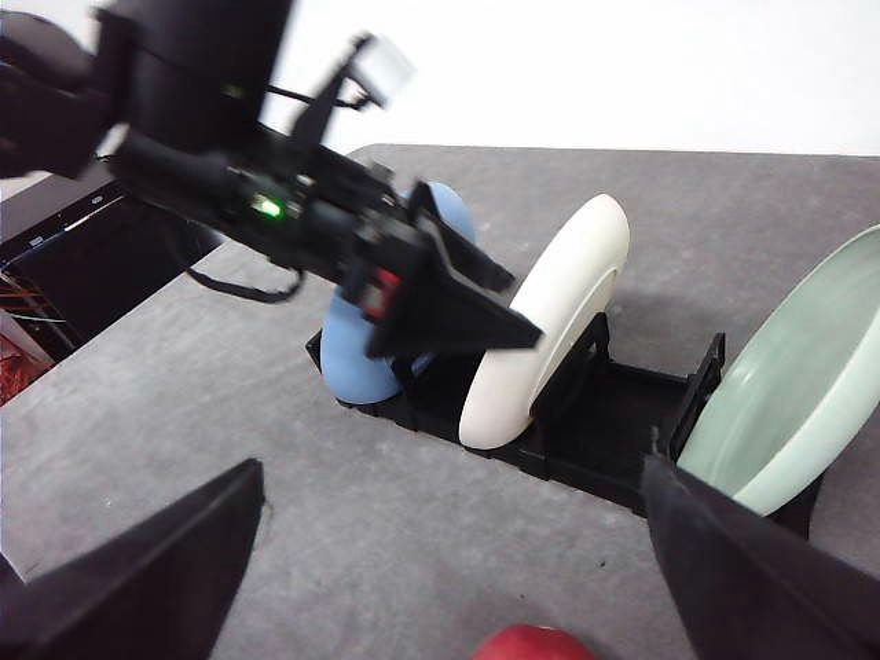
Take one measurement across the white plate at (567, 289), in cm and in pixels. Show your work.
Physical size ≈ 16.8 cm
Edge pixels: (465, 445), (620, 208)
Size in pixels = sqrt((620 - 465)^2 + (445 - 208)^2) = 283 px
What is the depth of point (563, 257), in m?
0.324
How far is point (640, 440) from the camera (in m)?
0.456
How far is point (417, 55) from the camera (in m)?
0.917
